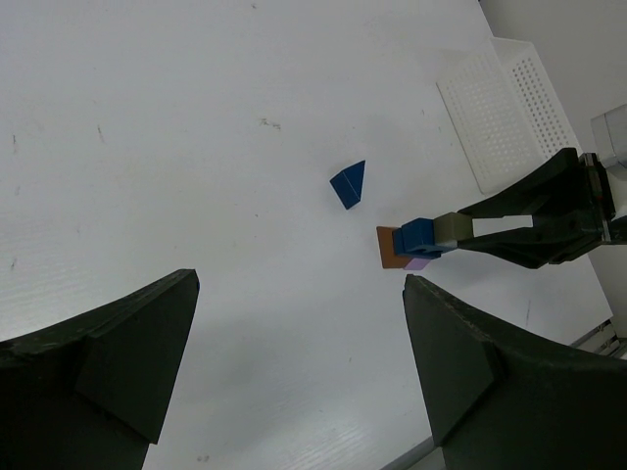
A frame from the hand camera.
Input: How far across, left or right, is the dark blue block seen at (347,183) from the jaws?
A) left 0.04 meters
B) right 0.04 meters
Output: B
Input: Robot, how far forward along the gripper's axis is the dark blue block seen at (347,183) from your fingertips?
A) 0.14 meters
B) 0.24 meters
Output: B
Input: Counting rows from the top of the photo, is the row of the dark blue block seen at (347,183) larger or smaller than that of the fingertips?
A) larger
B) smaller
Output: B
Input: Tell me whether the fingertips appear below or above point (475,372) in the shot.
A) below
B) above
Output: B
